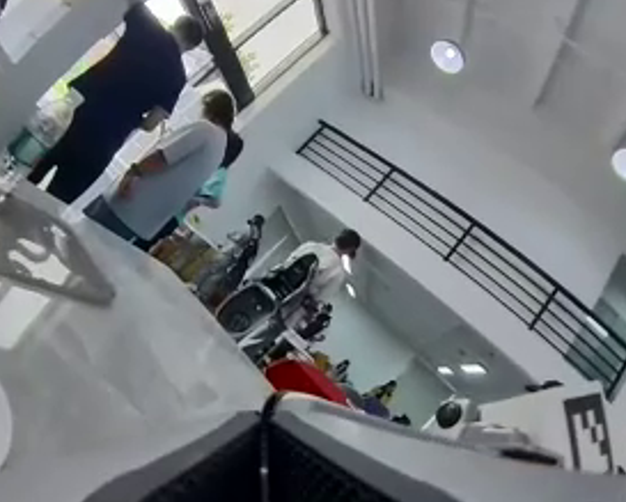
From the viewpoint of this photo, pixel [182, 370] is 0.6 m away.
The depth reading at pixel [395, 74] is 6.2 m.
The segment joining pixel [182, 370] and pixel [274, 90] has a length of 4.9 m.
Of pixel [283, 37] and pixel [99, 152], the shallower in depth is pixel [99, 152].
